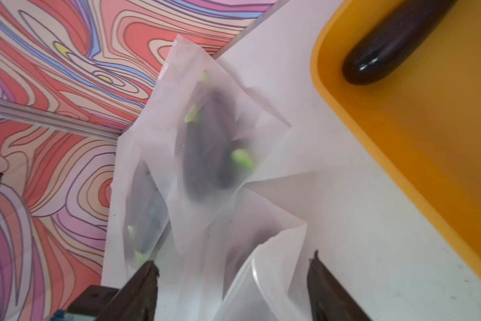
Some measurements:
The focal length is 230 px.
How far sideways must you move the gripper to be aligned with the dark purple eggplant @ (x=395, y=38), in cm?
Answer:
right 14.9 cm
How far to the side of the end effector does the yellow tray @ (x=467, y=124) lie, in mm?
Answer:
right 191 mm
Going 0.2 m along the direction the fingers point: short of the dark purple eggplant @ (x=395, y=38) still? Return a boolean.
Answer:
false
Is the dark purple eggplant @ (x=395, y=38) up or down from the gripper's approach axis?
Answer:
up
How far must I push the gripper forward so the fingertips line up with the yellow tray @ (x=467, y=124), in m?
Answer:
0.117 m
